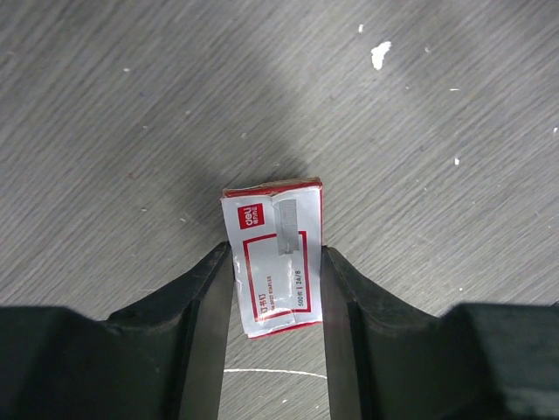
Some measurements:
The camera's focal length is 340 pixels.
depth of the spot at 379,303 = 8 cm
measured depth of the spot at 251,356 = 19 cm
the spot at 530,401 ↔ the spot at 251,356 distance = 18 cm
line length the spot at 171,153 to the spot at 254,369 = 13 cm
extra camera distance the spot at 254,369 compared to the spot at 401,147 = 4 cm
the spot at 14,224 camera range = 14 cm
